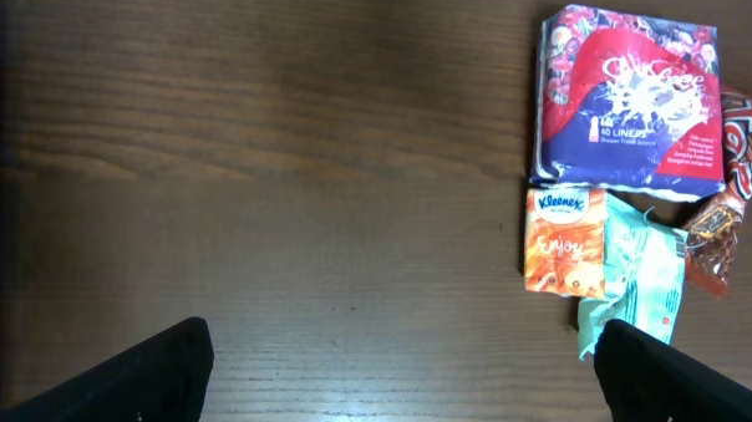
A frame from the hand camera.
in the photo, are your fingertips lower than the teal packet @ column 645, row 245 yes
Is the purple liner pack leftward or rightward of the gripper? right
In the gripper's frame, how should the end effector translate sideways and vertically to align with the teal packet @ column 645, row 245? right: 174 millimeters, down: 83 millimeters
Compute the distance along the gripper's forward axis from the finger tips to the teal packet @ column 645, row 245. roughly 172 millimeters
